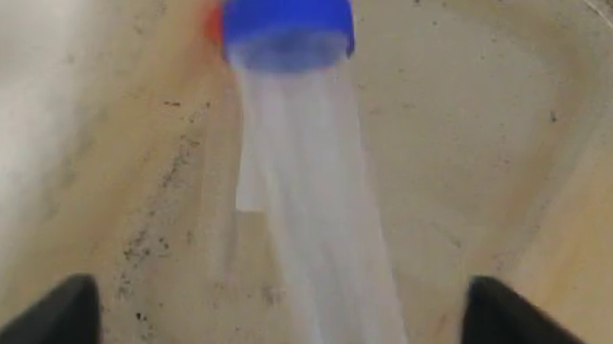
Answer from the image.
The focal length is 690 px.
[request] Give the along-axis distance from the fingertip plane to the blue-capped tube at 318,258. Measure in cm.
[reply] Roughly 13.7 centimetres.
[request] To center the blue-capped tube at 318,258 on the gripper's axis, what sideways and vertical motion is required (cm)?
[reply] Right: 1.4 centimetres, down: 6.6 centimetres.
